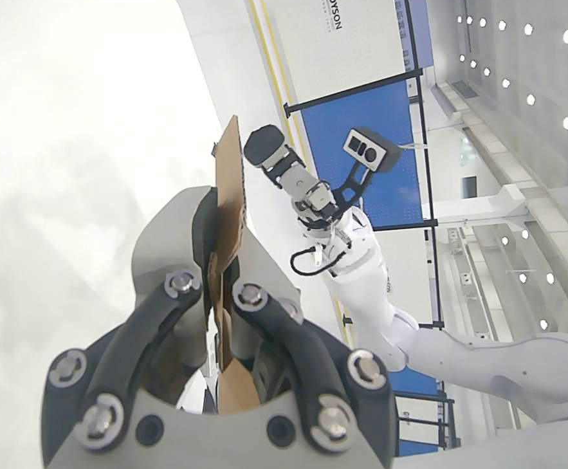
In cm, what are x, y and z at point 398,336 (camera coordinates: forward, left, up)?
(65.5, -21.8, -19.7)

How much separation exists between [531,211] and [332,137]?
12.441 feet

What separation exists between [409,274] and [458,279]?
2.35m

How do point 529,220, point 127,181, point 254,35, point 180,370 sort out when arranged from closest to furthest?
point 180,370 → point 127,181 → point 254,35 → point 529,220

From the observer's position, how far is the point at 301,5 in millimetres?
2540

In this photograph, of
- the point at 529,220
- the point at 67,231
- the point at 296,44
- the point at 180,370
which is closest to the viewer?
the point at 180,370

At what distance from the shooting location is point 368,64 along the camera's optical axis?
2.69 metres

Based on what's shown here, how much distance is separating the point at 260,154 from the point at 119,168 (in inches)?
7.71

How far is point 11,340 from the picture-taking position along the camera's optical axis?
25.0cm

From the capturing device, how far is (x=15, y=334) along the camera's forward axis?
0.25m

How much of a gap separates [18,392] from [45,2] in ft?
1.41

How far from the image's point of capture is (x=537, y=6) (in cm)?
432.9

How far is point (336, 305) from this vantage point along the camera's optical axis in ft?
13.77

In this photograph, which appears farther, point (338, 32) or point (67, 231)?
point (338, 32)

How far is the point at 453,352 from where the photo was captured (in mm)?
597

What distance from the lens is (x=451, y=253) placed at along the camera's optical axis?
5825 mm

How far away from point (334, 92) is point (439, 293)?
2.60 meters

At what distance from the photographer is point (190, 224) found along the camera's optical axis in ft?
0.34

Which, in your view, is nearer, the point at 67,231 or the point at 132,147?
the point at 67,231

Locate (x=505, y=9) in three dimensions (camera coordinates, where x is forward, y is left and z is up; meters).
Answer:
(4.877, -3.407, 3.407)

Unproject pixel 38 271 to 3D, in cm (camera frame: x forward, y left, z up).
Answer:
(27.8, 25.3, -4.1)

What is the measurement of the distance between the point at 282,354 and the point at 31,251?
1.057 feet

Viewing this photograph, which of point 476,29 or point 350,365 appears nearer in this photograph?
point 350,365
